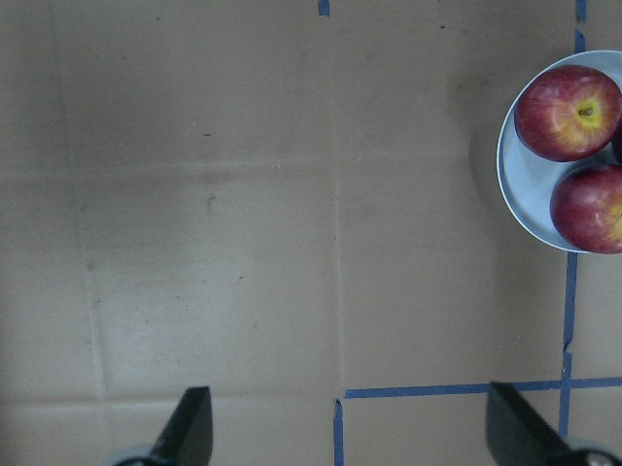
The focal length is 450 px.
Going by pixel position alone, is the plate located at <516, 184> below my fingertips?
No.

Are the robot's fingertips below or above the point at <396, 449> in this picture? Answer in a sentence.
The robot's fingertips appear above the point at <396, 449> in the picture.

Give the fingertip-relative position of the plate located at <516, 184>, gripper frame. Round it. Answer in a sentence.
The fingertips need to go 18 cm to the right, 7 cm up and 28 cm forward.

